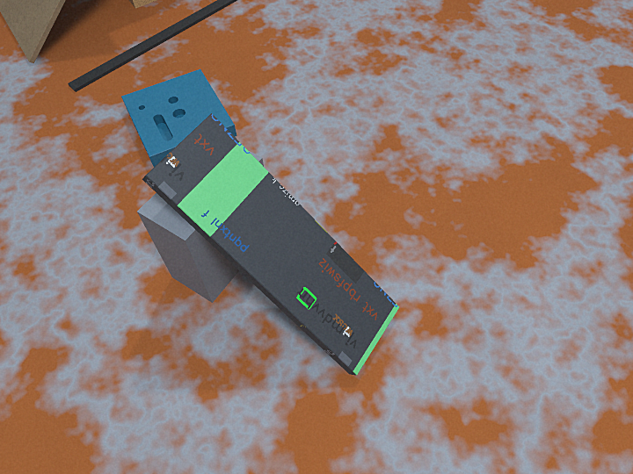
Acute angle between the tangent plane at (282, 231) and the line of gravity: 52 deg
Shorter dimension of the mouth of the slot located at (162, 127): 9 millimetres
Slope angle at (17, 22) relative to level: 42 deg
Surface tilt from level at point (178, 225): 0 deg
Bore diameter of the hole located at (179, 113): 12 millimetres
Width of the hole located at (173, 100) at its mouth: 9 millimetres
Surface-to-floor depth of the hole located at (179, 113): 7 millimetres
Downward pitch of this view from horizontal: 57 deg
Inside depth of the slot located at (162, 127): 11 millimetres
